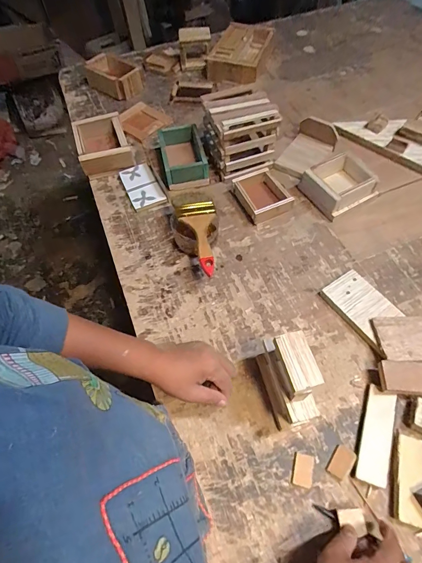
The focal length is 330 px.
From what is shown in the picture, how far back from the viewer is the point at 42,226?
1.715 metres

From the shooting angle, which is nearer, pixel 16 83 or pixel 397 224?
pixel 397 224

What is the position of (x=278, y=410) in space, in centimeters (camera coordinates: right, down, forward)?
(9.9, 18.9, 48.8)

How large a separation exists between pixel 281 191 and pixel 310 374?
40.5cm

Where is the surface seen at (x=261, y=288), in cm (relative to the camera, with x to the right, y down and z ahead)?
(9.1, 1.2, 59.8)

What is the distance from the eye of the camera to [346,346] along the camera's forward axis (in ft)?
1.750

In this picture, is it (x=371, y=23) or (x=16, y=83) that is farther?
(x=16, y=83)

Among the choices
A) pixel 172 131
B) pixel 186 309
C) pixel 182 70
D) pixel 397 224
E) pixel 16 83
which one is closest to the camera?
pixel 186 309

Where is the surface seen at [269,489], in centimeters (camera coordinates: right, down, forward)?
(7.8, 27.5, 44.2)

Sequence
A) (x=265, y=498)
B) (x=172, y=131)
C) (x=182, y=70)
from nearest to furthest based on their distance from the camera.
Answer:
(x=265, y=498), (x=172, y=131), (x=182, y=70)

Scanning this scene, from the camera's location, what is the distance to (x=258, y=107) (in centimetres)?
66.0

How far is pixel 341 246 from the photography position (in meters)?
0.629

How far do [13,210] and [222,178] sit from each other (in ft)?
5.004

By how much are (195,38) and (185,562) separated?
3.552 ft

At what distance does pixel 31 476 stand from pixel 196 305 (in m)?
0.410

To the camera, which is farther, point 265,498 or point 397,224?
point 397,224

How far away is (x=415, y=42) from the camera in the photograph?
92.7cm

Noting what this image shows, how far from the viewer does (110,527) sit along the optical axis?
22.4 centimetres

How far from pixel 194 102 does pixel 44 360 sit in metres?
0.782

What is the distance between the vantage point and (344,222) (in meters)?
0.656

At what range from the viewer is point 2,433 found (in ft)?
0.622

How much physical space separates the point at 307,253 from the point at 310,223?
0.243 feet

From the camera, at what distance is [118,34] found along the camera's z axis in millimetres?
1808
